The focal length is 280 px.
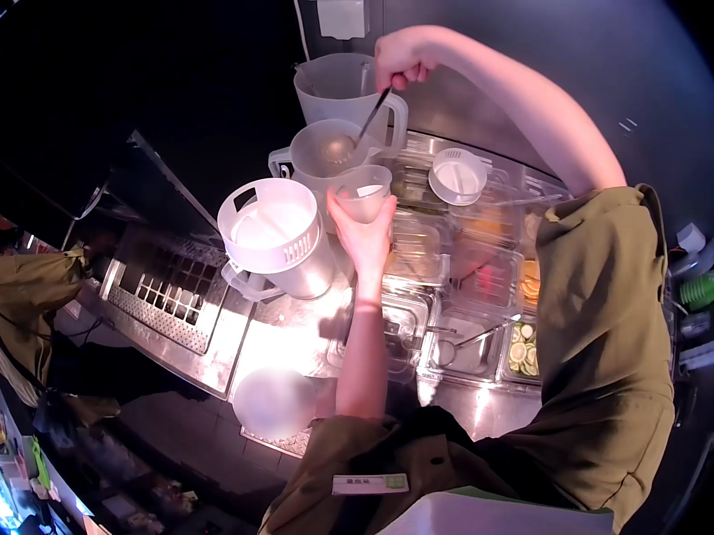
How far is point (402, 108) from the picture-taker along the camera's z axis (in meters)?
0.415

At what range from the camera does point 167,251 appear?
24.66 inches

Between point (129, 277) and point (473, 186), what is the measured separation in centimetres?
94.1

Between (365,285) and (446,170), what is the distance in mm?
397

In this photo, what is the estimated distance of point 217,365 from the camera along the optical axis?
52.6 cm

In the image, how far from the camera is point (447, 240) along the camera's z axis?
57.0 centimetres

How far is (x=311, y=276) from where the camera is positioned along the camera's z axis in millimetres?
516

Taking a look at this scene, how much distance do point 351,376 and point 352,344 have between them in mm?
43

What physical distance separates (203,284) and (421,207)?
57.3 cm

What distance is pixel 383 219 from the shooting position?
352 millimetres

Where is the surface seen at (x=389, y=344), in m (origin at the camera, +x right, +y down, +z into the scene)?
(0.064, 0.149, 0.518)

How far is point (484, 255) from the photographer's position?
58.6 cm

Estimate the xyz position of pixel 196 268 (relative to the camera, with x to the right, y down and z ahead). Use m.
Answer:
(-0.395, 0.001, 0.601)

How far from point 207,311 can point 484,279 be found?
2.071 ft

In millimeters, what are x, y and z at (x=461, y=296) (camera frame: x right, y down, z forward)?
(220, 59, 548)

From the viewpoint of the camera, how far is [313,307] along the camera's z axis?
1.861 feet

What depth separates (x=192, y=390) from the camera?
100.5 centimetres
